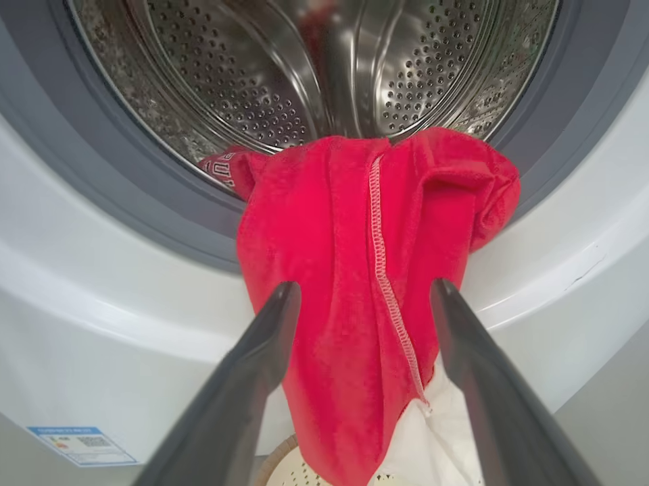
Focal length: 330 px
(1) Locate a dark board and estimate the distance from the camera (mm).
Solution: I can't see the dark board here.
